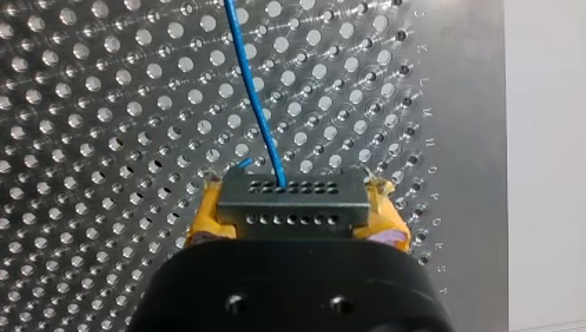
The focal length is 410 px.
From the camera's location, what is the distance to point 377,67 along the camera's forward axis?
0.257m

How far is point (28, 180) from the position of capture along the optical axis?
286 mm

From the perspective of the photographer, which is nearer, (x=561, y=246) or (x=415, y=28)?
(x=415, y=28)

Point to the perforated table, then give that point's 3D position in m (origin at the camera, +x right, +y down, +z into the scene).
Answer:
[104, 104], at (-0.120, -0.042, 0.266)

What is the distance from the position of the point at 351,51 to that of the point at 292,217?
0.518 ft

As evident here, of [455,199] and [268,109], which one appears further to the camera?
[455,199]

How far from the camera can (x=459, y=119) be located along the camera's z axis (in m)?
0.269

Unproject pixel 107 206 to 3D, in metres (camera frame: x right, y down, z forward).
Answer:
(-0.131, 0.025, 0.294)

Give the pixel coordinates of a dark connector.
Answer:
[292,198]

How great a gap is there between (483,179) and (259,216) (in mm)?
211

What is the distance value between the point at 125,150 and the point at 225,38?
0.332 ft

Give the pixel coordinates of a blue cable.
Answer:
(254, 104)

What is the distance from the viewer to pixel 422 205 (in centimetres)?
29.2

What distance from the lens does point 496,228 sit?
11.75 inches

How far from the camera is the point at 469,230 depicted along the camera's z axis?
0.981ft

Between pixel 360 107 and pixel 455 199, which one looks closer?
pixel 360 107

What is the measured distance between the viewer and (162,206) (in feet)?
0.960

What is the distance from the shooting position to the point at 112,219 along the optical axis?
29.6 cm

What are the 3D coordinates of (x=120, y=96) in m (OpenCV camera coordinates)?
(-0.109, -0.047, 0.264)

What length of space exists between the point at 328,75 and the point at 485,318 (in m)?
0.230
